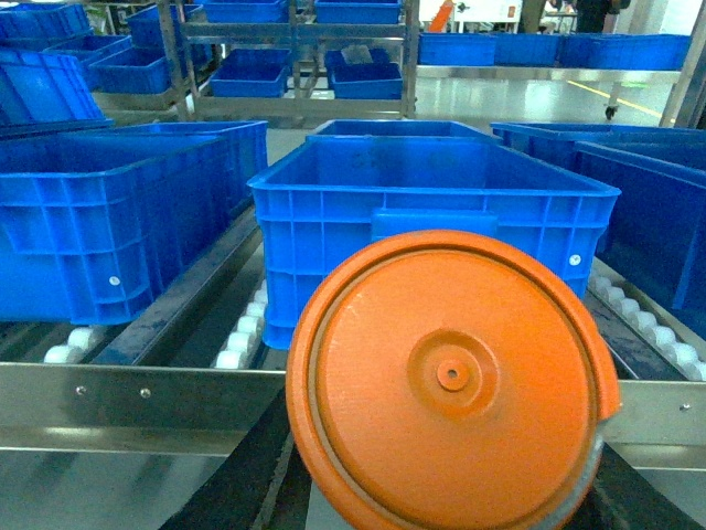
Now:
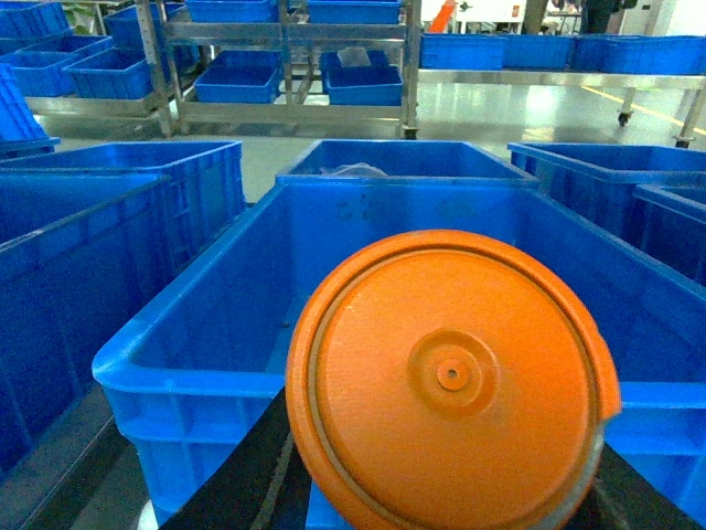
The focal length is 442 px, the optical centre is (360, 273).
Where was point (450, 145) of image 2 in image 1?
[441, 123]
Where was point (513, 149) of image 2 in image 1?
[494, 127]
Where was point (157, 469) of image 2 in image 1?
[272, 246]
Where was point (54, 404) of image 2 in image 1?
[170, 271]
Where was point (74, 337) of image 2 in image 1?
[178, 231]
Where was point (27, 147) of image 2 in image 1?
[91, 125]
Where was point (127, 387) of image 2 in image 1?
[268, 188]
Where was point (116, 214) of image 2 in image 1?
[197, 155]
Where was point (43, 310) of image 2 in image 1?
[165, 206]
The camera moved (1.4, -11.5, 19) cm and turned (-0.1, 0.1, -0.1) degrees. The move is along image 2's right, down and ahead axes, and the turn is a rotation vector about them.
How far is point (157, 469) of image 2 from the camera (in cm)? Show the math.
Same point in image 1: (272, 246)
Lens distortion: small
Corrected for the turn = (272, 246) rotated by (0.1, -0.1, 0.1) degrees = (271, 245)
Disparity in y = 245 − 469 = -224 px
Pixels from centre = 245 − 273 = -28 px
Depth = (focal length × move down − pixels from centre × move ahead) / disparity = (442 × (-11.5) − (-28) × 19) / (-224) = (-5083 − (-532)) / (-224) = -4551 / (-224) = 20.3 cm
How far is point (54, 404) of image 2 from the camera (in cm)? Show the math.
Same point in image 1: (170, 271)
Lens distortion: small
Corrected for the turn = (170, 271) rotated by (0.1, -0.1, 0.1) degrees = (169, 270)
Disparity in y = 270 − 404 = -134 px
Pixels from centre = 270 − 273 = -3 px
Depth = (focal length × move down − pixels from centre × move ahead) / disparity = (442 × (-11.5) − (-3) × 19) / (-134) = (-5083 − (-57)) / (-134) = -5026 / (-134) = 37.5 cm
